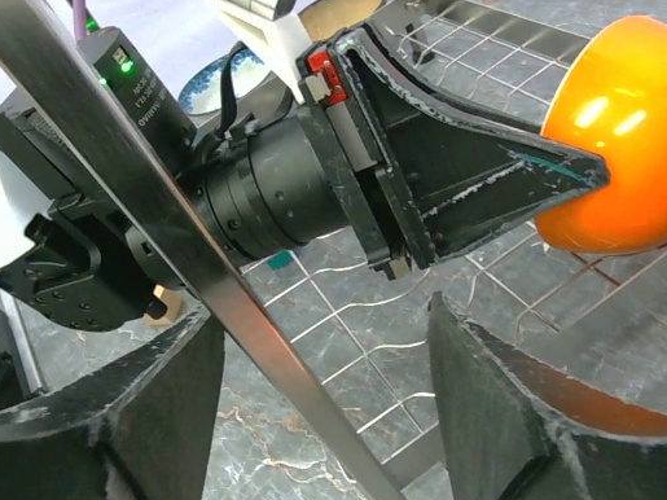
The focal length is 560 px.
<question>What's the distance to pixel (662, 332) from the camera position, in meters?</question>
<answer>I'd estimate 0.300 meters.</answer>
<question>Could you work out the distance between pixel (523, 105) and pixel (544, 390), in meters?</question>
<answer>roughly 0.430 meters</answer>
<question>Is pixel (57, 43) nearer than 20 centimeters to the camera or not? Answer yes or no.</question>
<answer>Yes.</answer>
